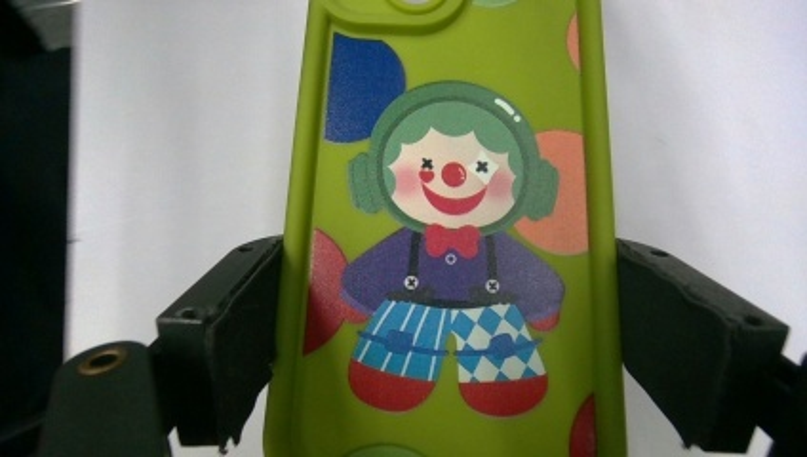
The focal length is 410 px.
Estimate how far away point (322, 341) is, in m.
0.079
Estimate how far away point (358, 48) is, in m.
0.092
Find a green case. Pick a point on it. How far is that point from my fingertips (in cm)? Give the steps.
Where the fingertips would meet: pixel (436, 260), depth ≈ 11.2 cm
Green case: pixel (450, 317), depth ≈ 8.0 cm
Ahead = object depth - fingertip depth = 8.0 - 11.2 = -3.2 cm
Right of the fingertips ≈ 0.0 cm
Down from the fingertips ≈ 0.9 cm
Distance = √(ahead² + right² + down²) = √((-3.2)² + 0.0² + 0.9²) = 3.3 cm
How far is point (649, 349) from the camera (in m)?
0.071
